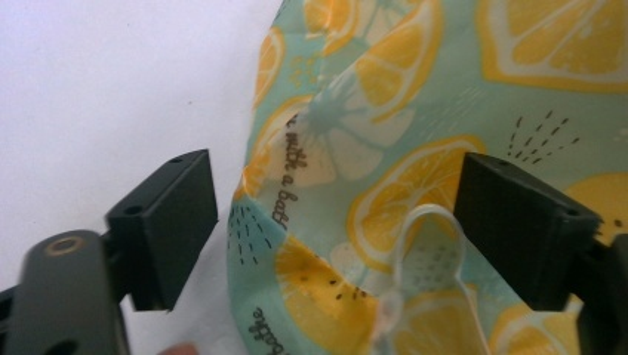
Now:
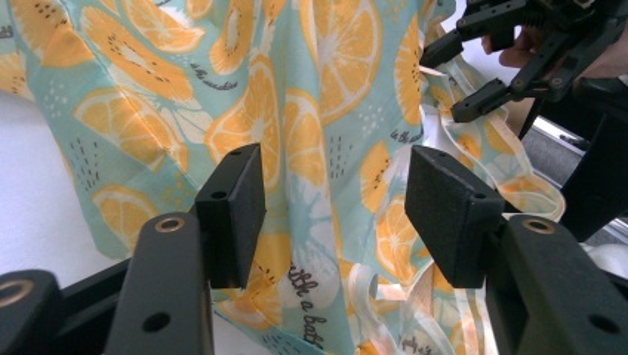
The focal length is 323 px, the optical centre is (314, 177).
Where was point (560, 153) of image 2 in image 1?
out of view
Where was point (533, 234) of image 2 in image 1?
on the gripper
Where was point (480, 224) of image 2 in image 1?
on the gripper
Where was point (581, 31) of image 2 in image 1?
out of view
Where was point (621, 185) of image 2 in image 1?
out of view
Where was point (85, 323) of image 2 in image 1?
on the gripper
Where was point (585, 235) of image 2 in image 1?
out of view
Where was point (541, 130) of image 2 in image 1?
out of view
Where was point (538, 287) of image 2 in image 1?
on the gripper
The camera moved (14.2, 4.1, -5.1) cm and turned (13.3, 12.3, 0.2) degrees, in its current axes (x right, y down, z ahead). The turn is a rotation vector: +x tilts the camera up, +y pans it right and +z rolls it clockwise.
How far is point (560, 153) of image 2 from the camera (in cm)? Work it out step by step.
Match in image 1: out of view, so can't triangulate
Depth ≈ 169.1 cm
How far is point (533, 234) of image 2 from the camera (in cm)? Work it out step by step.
Match in image 1: it moves with the camera, so can't triangulate
Depth ≈ 6.7 cm
